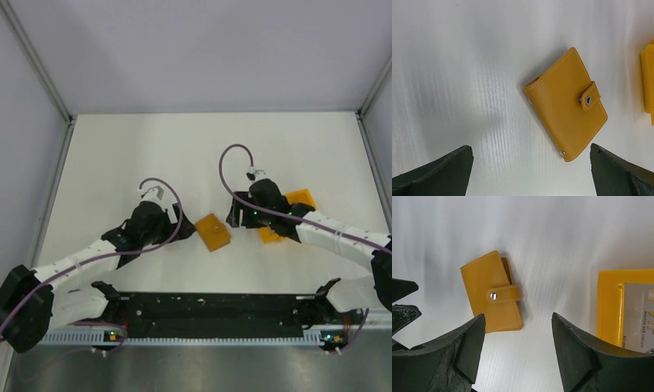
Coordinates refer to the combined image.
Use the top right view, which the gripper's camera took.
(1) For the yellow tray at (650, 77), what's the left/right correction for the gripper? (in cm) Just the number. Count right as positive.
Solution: 17.0
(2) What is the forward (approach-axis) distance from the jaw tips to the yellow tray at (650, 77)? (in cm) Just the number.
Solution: 15.4
